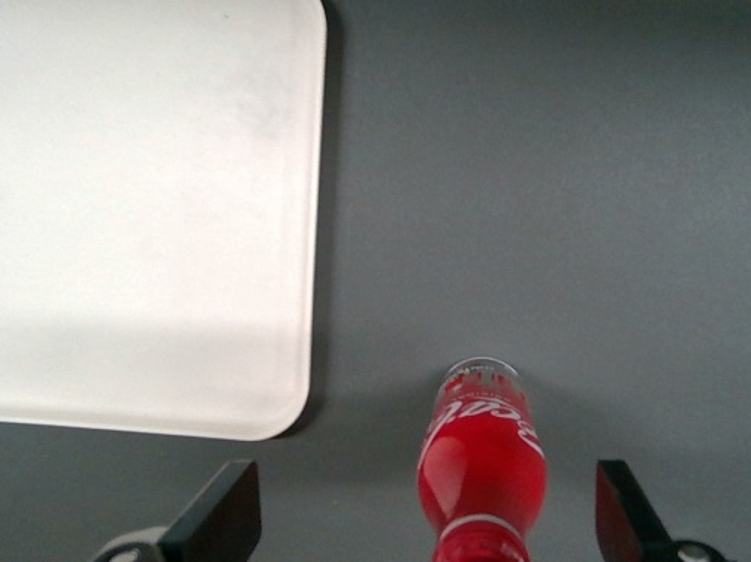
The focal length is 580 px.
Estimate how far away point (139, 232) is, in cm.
33.1
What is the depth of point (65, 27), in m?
0.324
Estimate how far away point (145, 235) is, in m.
0.332
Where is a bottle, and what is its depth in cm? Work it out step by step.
Position in the image: (482, 468)
Opposite edges: (419, 495), (543, 495)
Span in pixels = 543 − 419 = 124 px
Physical span ≈ 4.5 cm
Distance from the camera = focal length × physical span ÷ span in pixels = 580 × 4.5 ÷ 124 = 21.0 cm
